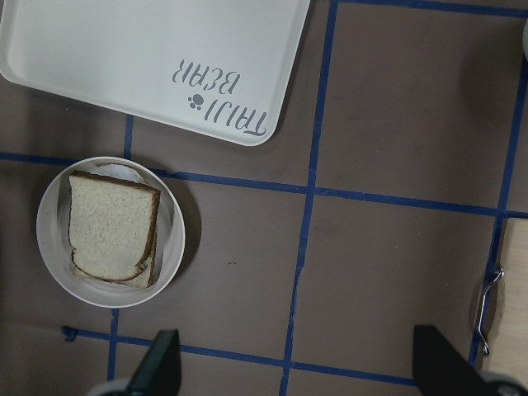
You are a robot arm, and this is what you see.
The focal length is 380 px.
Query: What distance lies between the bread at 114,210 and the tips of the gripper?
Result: 37.5 centimetres
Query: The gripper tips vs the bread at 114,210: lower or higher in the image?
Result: lower
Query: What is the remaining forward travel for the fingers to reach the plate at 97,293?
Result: 34.5 centimetres
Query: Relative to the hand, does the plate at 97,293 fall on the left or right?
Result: left
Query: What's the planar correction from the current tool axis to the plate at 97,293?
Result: left by 23.9 centimetres, down by 10.9 centimetres
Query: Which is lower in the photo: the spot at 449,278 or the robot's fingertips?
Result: the robot's fingertips
